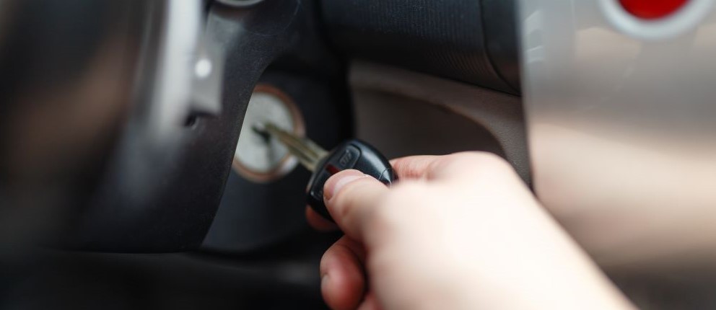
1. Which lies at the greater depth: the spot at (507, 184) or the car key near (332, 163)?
The car key near (332, 163).
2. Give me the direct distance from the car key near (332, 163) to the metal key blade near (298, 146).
46 millimetres.
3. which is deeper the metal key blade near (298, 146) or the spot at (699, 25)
The metal key blade near (298, 146).
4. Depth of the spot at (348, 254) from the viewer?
317 millimetres.
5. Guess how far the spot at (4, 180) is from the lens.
322 millimetres.
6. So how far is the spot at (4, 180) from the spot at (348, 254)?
131 millimetres.
